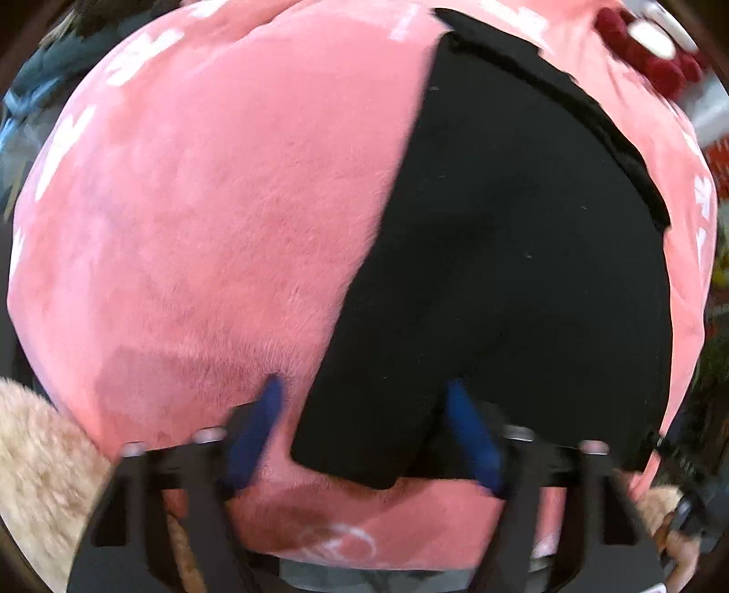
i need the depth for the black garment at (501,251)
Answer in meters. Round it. I'd estimate 0.14 m.
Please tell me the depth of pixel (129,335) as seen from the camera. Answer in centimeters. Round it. Maybe 11 cm.
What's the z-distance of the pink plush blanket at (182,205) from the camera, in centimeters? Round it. Roughly 12 cm.
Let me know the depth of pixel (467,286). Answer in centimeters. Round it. Looks like 14 cm.
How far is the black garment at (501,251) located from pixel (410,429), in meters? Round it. That's roughly 0.11 m.
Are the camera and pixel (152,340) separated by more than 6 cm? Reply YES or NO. YES
